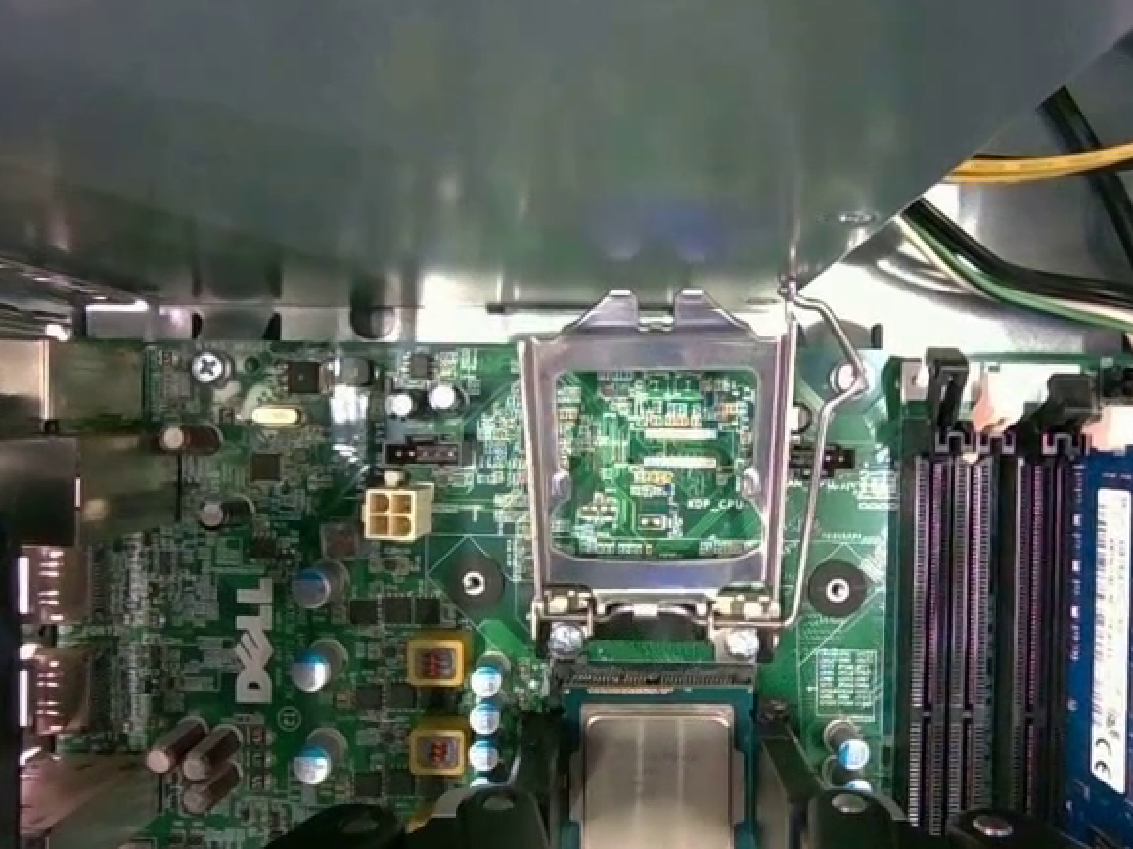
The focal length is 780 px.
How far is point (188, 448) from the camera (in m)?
0.155
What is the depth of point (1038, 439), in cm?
14.5
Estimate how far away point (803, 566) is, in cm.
15.3
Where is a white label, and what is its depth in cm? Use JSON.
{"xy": [1110, 687], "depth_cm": 13.8}
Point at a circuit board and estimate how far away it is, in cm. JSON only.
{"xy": [658, 446], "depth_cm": 16.0}
